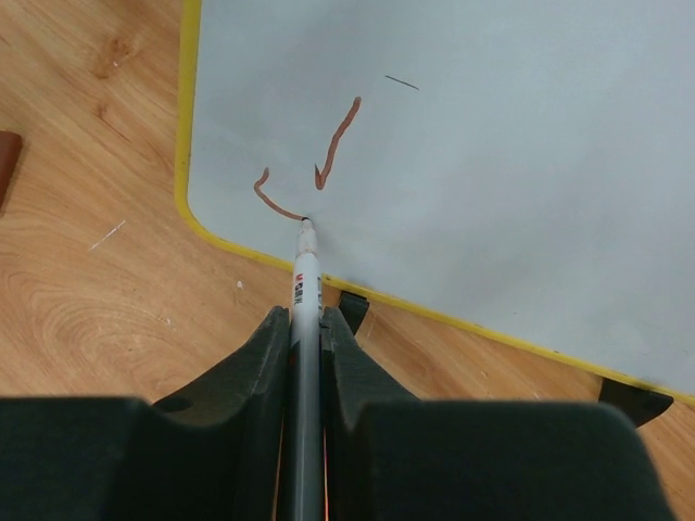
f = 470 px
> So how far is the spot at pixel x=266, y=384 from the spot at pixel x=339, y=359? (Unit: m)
0.018m.
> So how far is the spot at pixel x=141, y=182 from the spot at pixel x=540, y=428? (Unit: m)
0.240m.
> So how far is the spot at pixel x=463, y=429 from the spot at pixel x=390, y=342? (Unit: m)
0.219m.
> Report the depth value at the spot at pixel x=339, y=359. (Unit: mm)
99mm.
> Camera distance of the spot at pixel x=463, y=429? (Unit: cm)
3.3cm.
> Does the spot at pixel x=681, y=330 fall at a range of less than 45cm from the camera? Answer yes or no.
Yes.
